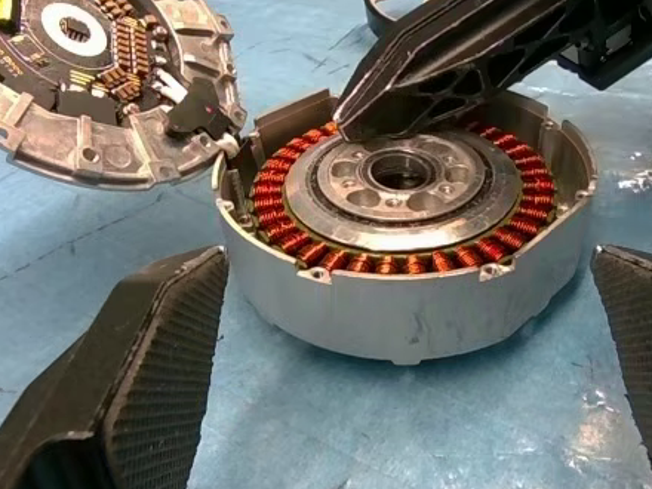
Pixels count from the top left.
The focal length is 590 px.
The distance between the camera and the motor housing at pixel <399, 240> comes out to 0.13 metres.
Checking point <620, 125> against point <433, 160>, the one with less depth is point <433, 160>.
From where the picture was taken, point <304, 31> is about 0.31 metres away.
